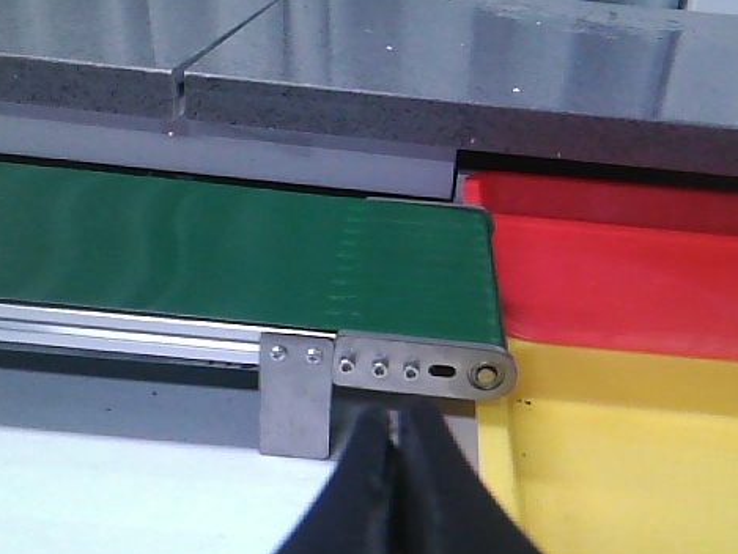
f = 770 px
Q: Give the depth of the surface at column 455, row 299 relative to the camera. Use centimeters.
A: 37 centimeters
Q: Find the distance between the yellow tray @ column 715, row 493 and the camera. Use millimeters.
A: 362 millimeters
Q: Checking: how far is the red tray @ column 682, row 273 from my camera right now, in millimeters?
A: 560 millimeters
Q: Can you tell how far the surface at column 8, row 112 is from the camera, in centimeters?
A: 64 centimeters
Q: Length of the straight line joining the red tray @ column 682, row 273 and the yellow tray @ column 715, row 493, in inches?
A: 9 inches
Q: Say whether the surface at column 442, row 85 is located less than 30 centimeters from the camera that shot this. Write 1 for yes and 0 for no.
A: 0
